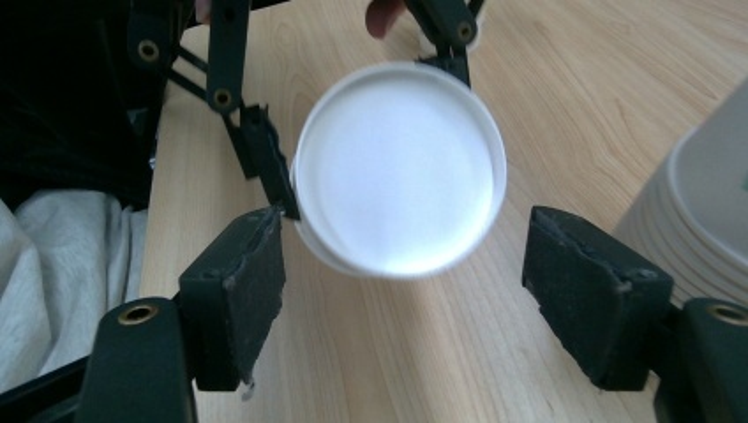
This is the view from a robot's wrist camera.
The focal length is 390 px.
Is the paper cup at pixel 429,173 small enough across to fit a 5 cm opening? No.
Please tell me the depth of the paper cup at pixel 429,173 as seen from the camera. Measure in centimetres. About 13.2 cm.
